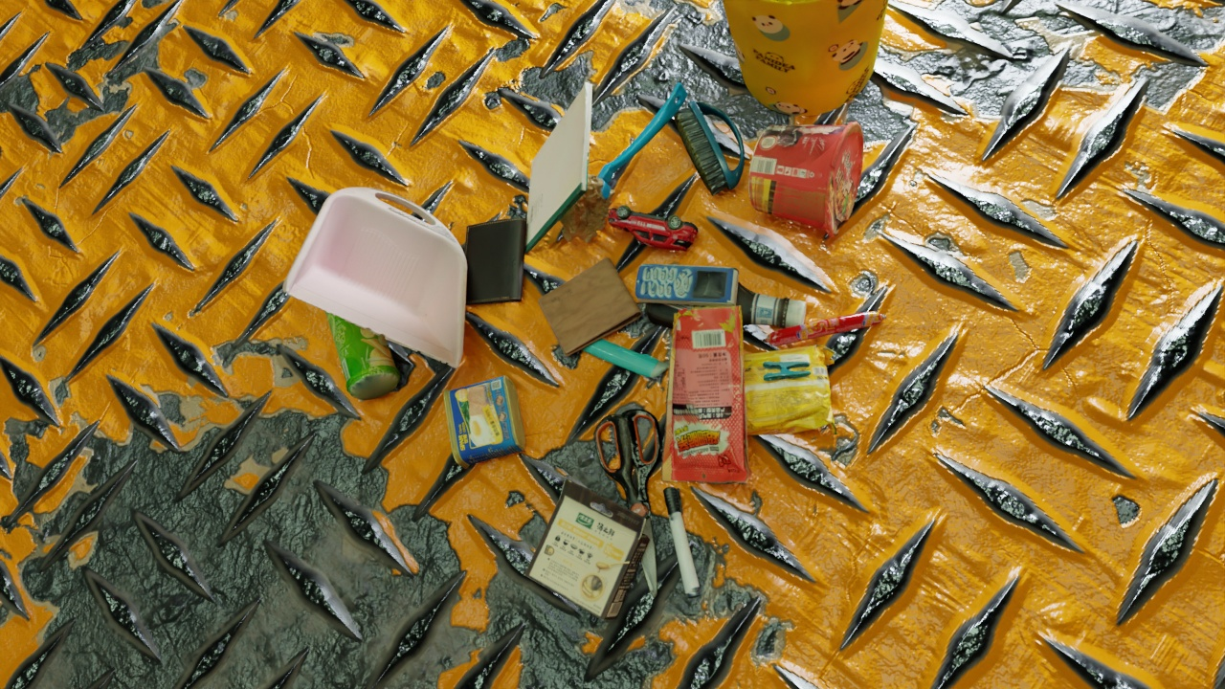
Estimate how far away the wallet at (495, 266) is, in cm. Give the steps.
Opposite edges: (495, 221), (495, 302)
Actual span across the view ~ 11.3 cm
Span in pixels = 302 - 221 = 81 px
Focal length ~ 880 px
Depth = focal length * actual span / span in pixels = 880 * 11.3 / 81 = 122.8 cm
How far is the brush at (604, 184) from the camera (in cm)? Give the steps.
Opposite edges: (684, 87), (570, 238)
Actual span across the view ~ 25.1 cm
Span in pixels = sqrt((684 - 570)**2 + (238 - 87)**2) = 189 px
Depth = focal length * actual span / span in pixels = 880 * 25.1 / 189 = 116.9 cm
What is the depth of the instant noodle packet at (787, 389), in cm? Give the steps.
Opposite edges: (744, 389), (830, 389)
Actual span across the view ~ 10.2 cm
Span in pixels = 830 - 744 = 86 px
Depth = focal length * actual span / span in pixels = 880 * 10.2 / 86 = 104.4 cm
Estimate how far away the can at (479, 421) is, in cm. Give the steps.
Opposite edges: (473, 384), (493, 458)
Actual span across the view ~ 9.8 cm
Span in pixels = sqrt((493 - 473)**2 + (458 - 384)**2) = 77 px
Depth = focal length * actual span / span in pixels = 880 * 9.8 / 77 = 112.0 cm
